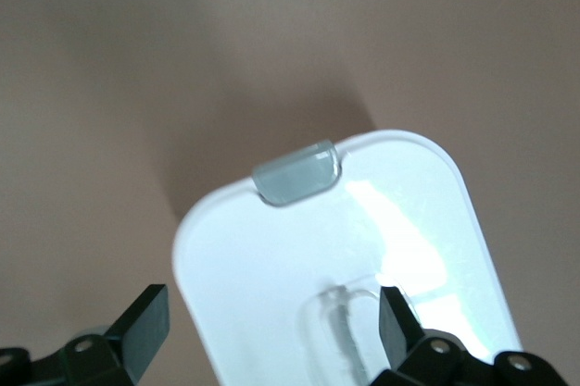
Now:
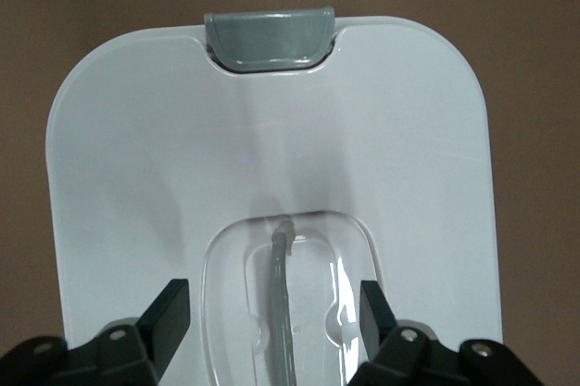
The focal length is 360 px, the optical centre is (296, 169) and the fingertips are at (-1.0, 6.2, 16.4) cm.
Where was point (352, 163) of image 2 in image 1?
[375, 241]
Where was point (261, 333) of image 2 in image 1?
[344, 361]
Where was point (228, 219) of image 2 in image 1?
[303, 298]
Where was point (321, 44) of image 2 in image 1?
[332, 172]
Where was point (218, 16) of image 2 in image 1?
[260, 174]
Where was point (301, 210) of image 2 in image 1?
[349, 280]
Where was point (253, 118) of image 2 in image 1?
[300, 231]
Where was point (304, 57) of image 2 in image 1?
[323, 184]
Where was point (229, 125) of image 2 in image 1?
[286, 240]
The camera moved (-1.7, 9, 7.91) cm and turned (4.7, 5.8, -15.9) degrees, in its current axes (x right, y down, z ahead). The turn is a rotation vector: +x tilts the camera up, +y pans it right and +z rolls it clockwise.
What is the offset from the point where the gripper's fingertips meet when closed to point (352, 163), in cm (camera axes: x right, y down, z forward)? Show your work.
In image 1: (375, 241)
Lens distortion: small
Corrected for the turn = (375, 241) rotated by (-4.7, -5.8, 15.9) degrees = (312, 285)
Parallax in y = 285 − 163 = 122 px
Pixels from centre = 285 − 169 = 116 px
Depth = (focal length × move down − pixels from centre × move ahead) ÷ parallax = (360 × 9 − 116 × 7.91) ÷ 122 = (3240 − 917.56) ÷ 122 = 2322.44 ÷ 122 = 19.0 cm
Right of the camera = (x − centre x) × depth ÷ focal length = (352 − 296) × 19.0 ÷ 360 = 3.0 cm
Down from the camera = (y − centre y) × depth ÷ focal length = (163 − 169) × 19.0 ÷ 360 = -0.3 cm
From the fingertips = (right, down, depth) − fingertips = (3.0, -0.3, 19.0) − (-1.0, 6.2, 16.4) = (4.0, -6.5, 2.6) cm
Would closing now pinch that exact spot? no
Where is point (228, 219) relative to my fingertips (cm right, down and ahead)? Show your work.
In image 1: (303, 298)
Lens distortion: small
Corrected for the turn = (303, 298) rotated by (-4.7, -5.8, 15.9) degrees = (225, 325)
Parallax in y = 325 − 219 = 106 px
Pixels from centre = 325 − 169 = 156 px
Depth = (focal length × move down − pixels from centre × move ahead) ÷ parallax = (360 × 9 − 156 × 7.91) ÷ 106 = (3240 − 1233.96) ÷ 106 = 2006.04 ÷ 106 = 18.9 cm
Right of the camera = (x − centre x) × depth ÷ focal length = (228 − 296) × 18.9 ÷ 360 = -3.6 cm
Down from the camera = (y − centre y) × depth ÷ focal length = (219 − 169) × 18.9 ÷ 360 = 2.6 cm
From the fingertips = (right, down, depth) − fingertips = (-3.6, 2.6, 18.9) − (-1.0, 6.2, 16.4) = (-2.6, -3.6, 2.5) cm
Would closing now pinch that exact spot? no
